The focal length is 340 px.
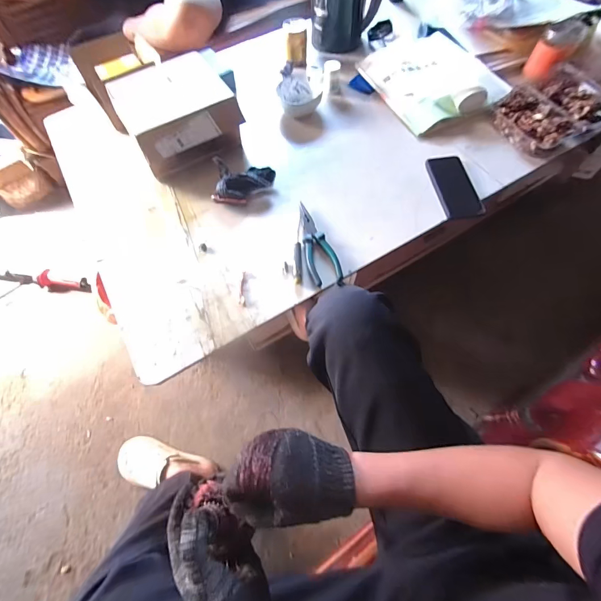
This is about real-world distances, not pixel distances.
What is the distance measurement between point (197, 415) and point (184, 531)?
0.655 meters

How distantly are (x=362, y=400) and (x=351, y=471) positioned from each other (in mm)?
107

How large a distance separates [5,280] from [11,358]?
0.281 m

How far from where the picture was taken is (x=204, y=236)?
65.3 centimetres

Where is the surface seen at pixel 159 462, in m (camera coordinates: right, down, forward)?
(-0.343, 0.386, 0.829)

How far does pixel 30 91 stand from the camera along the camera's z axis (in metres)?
1.043

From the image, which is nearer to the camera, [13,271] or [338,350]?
[338,350]

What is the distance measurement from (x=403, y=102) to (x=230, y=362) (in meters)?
0.828

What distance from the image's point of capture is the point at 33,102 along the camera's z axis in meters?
1.041

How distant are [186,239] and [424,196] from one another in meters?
0.491

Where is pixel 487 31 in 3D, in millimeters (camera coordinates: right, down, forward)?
(460, -666, 806)

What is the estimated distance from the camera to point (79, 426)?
0.957 m

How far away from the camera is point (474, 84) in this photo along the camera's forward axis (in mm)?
737

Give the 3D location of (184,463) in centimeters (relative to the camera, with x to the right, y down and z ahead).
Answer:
(-28.7, 39.6, 84.4)

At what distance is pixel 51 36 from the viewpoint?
3.898 ft

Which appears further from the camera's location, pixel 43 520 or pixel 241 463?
pixel 43 520

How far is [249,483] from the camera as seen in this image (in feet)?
1.088

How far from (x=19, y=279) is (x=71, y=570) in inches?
34.51

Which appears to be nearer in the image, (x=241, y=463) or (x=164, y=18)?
(x=241, y=463)

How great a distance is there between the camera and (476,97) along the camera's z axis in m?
0.731

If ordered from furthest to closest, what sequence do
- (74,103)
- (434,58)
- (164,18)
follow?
(164,18), (434,58), (74,103)

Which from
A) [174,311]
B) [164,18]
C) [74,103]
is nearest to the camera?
[174,311]

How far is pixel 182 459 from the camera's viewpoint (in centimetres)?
85.3
